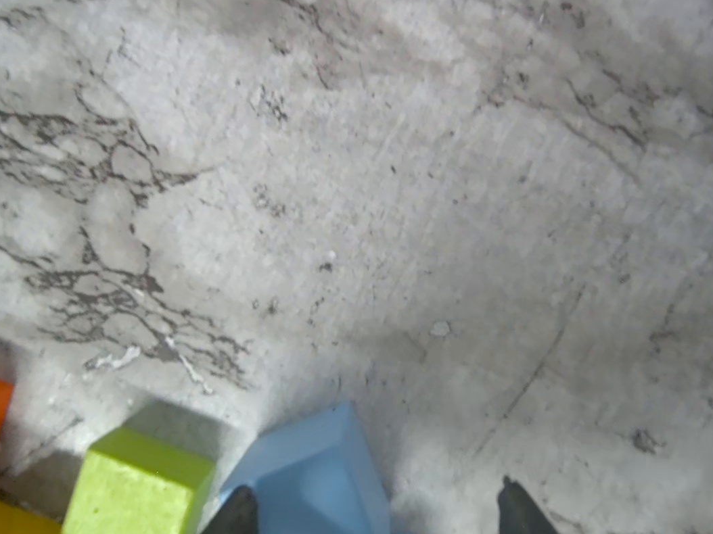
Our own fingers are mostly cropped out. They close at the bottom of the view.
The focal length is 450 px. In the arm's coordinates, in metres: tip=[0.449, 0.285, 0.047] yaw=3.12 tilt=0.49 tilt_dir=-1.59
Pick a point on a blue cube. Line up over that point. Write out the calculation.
Blue cube: pixel (309, 473)
Spot straight below the gripper: (384, 475)
Offset right in the image ≈ -0.017 m
Offset up in the image ≈ 0.007 m
Image right, in the arm's axes = (cos(yaw), sin(yaw)) = (cos(3.12), sin(3.12)) = (-1.000, 0.022)
Image up, in the arm's axes = (-sin(yaw), cos(yaw)) = (-0.022, -1.000)
Move = offset right × image right + offset up × image up = -0.017 × (-1.000, 0.022) + 0.007 × (-0.022, -1.000) = (0.017, -0.007) m
Target = tip + move = (0.449, 0.285) + (0.017, -0.007) = (0.466, 0.278) m
Distance to move = √(0.017² + (-0.007)²) = 0.018 m
Lined up to begin with (within 0.02 m)? 0.018 < 0.02, so yes
